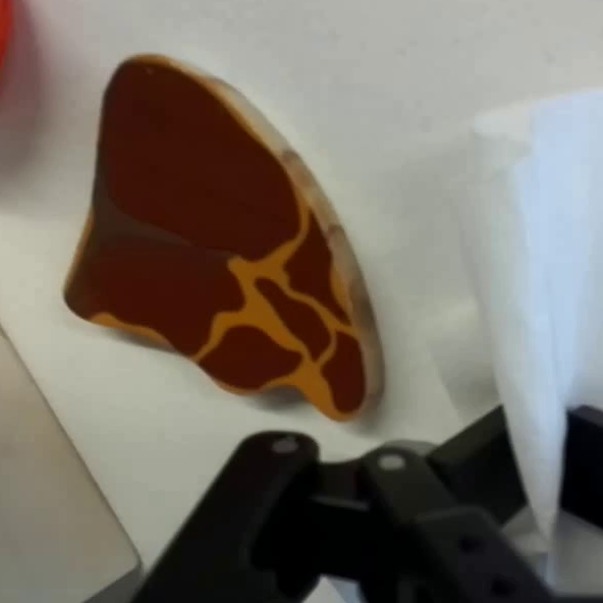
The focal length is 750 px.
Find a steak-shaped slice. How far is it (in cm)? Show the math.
Position in the image: (214, 268)
Endpoints: (96, 171), (369, 307)
Size in pixels = √((369 − 96)² + (307 − 171)²) = 305 px
True size ≈ 7.1 cm
Depth = focal length × true size ÷ size in pixels = 750 × 7.1 ÷ 305 = 17.5 cm
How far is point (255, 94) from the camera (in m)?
0.166
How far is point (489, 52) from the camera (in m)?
0.149
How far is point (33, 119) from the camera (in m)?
0.187
